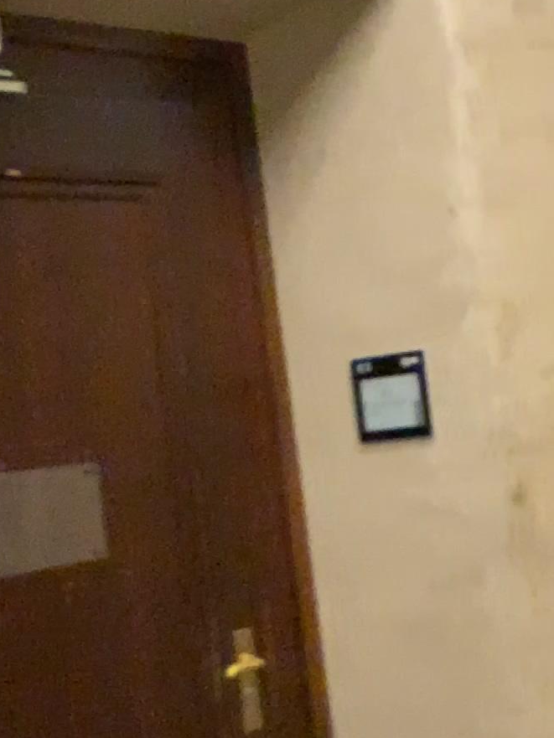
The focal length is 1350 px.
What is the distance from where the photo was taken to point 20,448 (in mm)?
2908

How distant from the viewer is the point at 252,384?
3.37 meters

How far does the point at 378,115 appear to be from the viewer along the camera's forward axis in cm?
320

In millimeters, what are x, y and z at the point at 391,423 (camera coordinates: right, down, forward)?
(270, 128, 3197)

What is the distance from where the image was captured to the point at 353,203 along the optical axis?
325 centimetres

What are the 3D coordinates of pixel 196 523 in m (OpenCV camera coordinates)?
(-0.19, 0.37, 3.19)

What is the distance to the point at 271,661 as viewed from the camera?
3.30 metres

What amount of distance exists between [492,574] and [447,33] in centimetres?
124

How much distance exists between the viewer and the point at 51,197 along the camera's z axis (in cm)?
303

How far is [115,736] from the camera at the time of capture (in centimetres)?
298

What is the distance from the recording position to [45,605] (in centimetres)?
291

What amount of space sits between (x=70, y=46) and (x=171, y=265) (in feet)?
1.83

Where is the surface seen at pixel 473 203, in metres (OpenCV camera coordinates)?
(0.45, -0.38, 3.08)

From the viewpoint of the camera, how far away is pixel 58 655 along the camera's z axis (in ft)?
9.56
